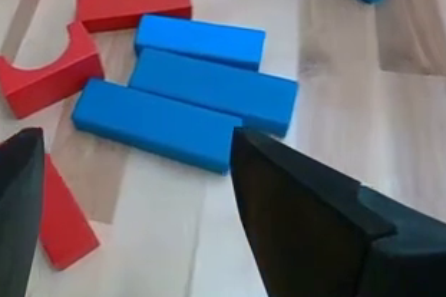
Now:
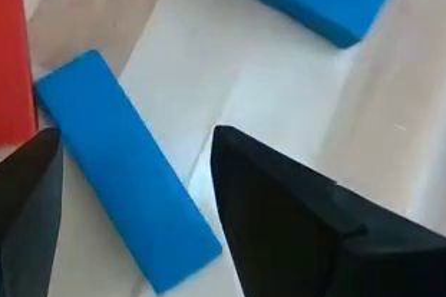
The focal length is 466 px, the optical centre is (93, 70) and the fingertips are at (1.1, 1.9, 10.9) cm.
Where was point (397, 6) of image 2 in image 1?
[316, 91]
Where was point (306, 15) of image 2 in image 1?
[242, 119]
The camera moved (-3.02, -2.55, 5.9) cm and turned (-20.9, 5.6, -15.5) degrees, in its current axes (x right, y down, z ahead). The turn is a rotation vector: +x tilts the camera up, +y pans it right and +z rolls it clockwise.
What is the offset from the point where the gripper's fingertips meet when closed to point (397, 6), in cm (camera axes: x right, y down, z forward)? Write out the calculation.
Match in image 1: (316, 91)
Lens distortion: small
With the camera's turn undone = (316, 91) rotated by (20.9, -5.6, 15.5) degrees = (277, -26)
Parallax in x = 277 - 397 = -120 px
Pixels from centre = 277 - 93 = 184 px
Depth = (focal length * move right - pixels from centre * move ahead) / parallax = (466 * (-3.02) - 184 * 5.9) / (-120) = (-1407.32 - 1085.6) / (-120) = -2492.92 / (-120) = 20.8 cm
Right of the camera = (x - centre x) * depth / focal length = (397 - 93) * 20.8 / 466 = 13.6 cm
Down from the camera = (y - centre y) * depth / focal length = (6 - 70) * 20.8 / 466 = -2.9 cm
From the fingertips = (right, down, depth) - fingertips = (13.6, -2.9, 20.8) - (1.1, 1.9, 10.9) = (12.5, -4.8, 9.9) cm
If I closed now, would that point be between the fingertips? no
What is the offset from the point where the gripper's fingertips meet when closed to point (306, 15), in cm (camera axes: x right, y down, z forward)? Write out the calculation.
Match in image 1: (242, 119)
Lens distortion: small
With the camera's turn undone = (242, 119) rotated by (20.9, -5.6, 15.5) degrees = (200, -19)
Parallax in x = 200 - 306 = -106 px
Pixels from centre = 200 - 93 = 107 px
Depth = (focal length * move right - pixels from centre * move ahead) / parallax = (466 * (-3.02) - 107 * 5.9) / (-106) = (-1407.32 - 631.3) / (-106) = -2038.62 / (-106) = 19.2 cm
Right of the camera = (x - centre x) * depth / focal length = (306 - 93) * 19.2 / 466 = 8.8 cm
Down from the camera = (y - centre y) * depth / focal length = (15 - 70) * 19.2 / 466 = -2.3 cm
From the fingertips = (right, down, depth) - fingertips = (8.8, -2.3, 19.2) - (1.1, 1.9, 10.9) = (7.7, -4.2, 8.3) cm
If I closed now, would that point be between the fingertips? no
